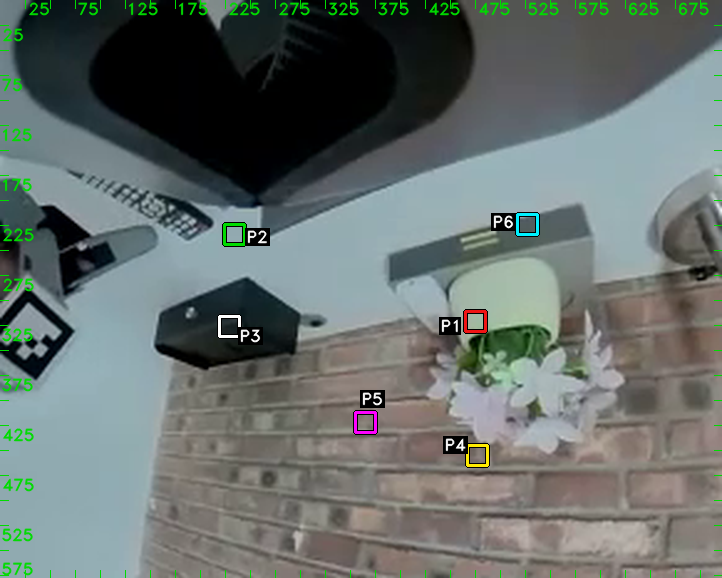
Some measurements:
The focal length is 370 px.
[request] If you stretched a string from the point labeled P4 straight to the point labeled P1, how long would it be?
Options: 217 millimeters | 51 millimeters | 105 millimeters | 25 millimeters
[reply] 217 millimeters
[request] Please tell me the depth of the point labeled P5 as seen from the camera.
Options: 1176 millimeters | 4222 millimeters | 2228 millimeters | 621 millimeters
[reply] 621 millimeters
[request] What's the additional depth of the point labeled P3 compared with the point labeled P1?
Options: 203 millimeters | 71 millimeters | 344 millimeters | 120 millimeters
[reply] 120 millimeters
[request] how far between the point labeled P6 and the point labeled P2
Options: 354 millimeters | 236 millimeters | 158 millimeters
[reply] 354 millimeters
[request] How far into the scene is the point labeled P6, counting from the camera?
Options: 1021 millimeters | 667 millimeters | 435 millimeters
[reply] 435 millimeters
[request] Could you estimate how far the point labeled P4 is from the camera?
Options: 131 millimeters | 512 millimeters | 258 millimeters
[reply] 512 millimeters
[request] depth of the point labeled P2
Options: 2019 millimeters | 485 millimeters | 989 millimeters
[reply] 485 millimeters
